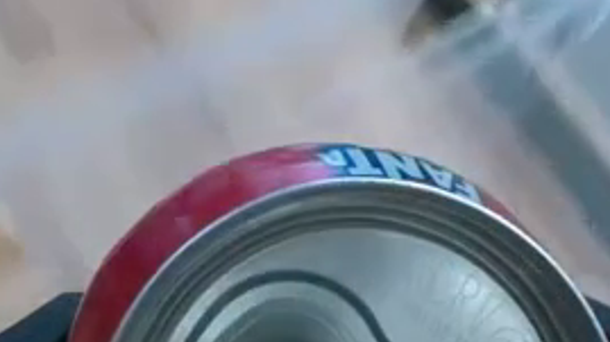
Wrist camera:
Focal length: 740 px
The real-world distance between the point at x=298, y=118 and the point at x=343, y=288 is approximately 299 mm.
The point at x=282, y=211 lies at roughly 76 mm from the camera.
Taking the point at x=343, y=288 as the reference, the point at x=7, y=69 is farther away by 288 mm.
From the viewpoint of this photo, the point at x=298, y=118 is 375 mm away.
